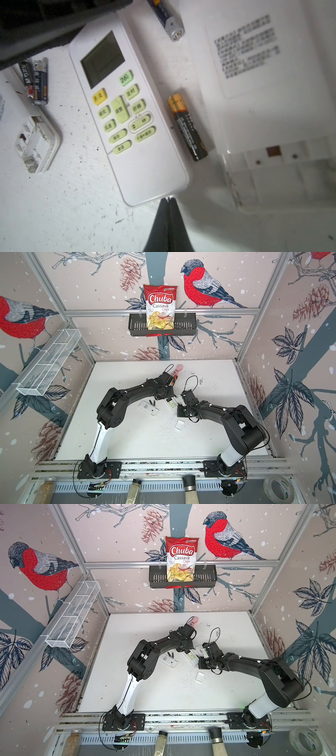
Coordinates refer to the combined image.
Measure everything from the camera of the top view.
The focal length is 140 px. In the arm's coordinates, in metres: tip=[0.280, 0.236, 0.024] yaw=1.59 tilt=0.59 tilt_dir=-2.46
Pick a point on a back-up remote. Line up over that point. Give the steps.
Back-up remote: pixel (267, 87)
Where the gripper would land: (173, 195)
Offset right in the image ≈ 0.056 m
Offset up in the image ≈ 0.067 m
Image right, in the arm's axes = (cos(yaw), sin(yaw)) = (cos(1.59), sin(1.59)) = (-0.019, 1.000)
Image up, in the arm's axes = (-sin(yaw), cos(yaw)) = (-1.000, -0.019)
Move = offset right · image right + offset up · image up = 0.056 · (-0.019, 1.000) + 0.067 · (-1.000, -0.019) = (-0.068, 0.055) m
Target = tip + move = (0.280, 0.236) + (-0.068, 0.055) = (0.212, 0.291) m
Length of the move = √((-0.068)² + 0.055²) = 0.087 m
Lined up before moving (within 0.02 m)? 0.087 ≥ 0.02, so no
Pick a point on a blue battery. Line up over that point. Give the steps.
Blue battery: pixel (167, 19)
Where the gripper would land: (173, 195)
Offset right in the image ≈ 0.002 m
Offset up in the image ≈ 0.114 m
Image right, in the arm's axes = (cos(yaw), sin(yaw)) = (cos(1.59), sin(1.59)) = (-0.019, 1.000)
Image up, in the arm's axes = (-sin(yaw), cos(yaw)) = (-1.000, -0.019)
Move = offset right · image right + offset up · image up = 0.002 · (-0.019, 1.000) + 0.114 · (-1.000, -0.019) = (-0.114, 0.000) m
Target = tip + move = (0.280, 0.236) + (-0.114, 0.000) = (0.166, 0.236) m
Length of the move = √((-0.114)² + 0.000²) = 0.114 m
Lined up before moving (within 0.02 m)? 0.114 ≥ 0.02, so no
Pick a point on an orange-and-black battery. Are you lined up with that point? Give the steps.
Orange-and-black battery: pixel (187, 128)
Where the gripper would land: (173, 195)
Offset right in the image ≈ 0.014 m
Offset up in the image ≈ 0.048 m
Image right, in the arm's axes = (cos(yaw), sin(yaw)) = (cos(1.59), sin(1.59)) = (-0.019, 1.000)
Image up, in the arm's axes = (-sin(yaw), cos(yaw)) = (-1.000, -0.019)
Move = offset right · image right + offset up · image up = 0.014 · (-0.019, 1.000) + 0.048 · (-1.000, -0.019) = (-0.048, 0.013) m
Target = tip + move = (0.280, 0.236) + (-0.048, 0.013) = (0.232, 0.249) m
Length of the move = √((-0.048)² + 0.013²) = 0.050 m
Lined up (within 0.02 m)? 0.050 ≥ 0.02, so no
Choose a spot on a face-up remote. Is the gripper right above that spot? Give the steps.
Face-up remote: pixel (124, 113)
Where the gripper would land: (173, 195)
Offset right in the image ≈ -0.028 m
Offset up in the image ≈ 0.058 m
Image right, in the arm's axes = (cos(yaw), sin(yaw)) = (cos(1.59), sin(1.59)) = (-0.019, 1.000)
Image up, in the arm's axes = (-sin(yaw), cos(yaw)) = (-1.000, -0.019)
Move = offset right · image right + offset up · image up = -0.028 · (-0.019, 1.000) + 0.058 · (-1.000, -0.019) = (-0.057, -0.029) m
Target = tip + move = (0.280, 0.236) + (-0.057, -0.029) = (0.223, 0.207) m
Length of the move = √((-0.057)² + (-0.029)²) = 0.064 m
Lined up (within 0.02 m)? 0.064 ≥ 0.02, so no
